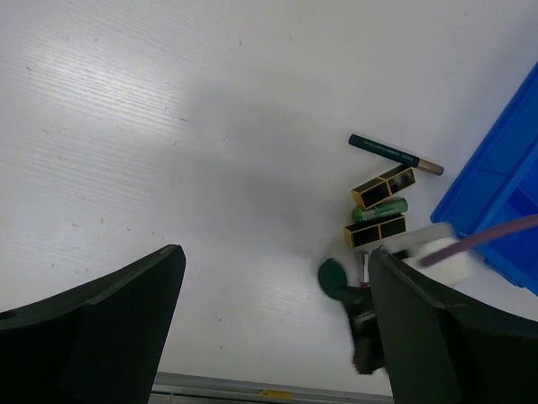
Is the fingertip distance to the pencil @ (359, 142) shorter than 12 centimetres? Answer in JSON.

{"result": false}

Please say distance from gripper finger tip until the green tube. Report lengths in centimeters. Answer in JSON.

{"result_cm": 31.2}

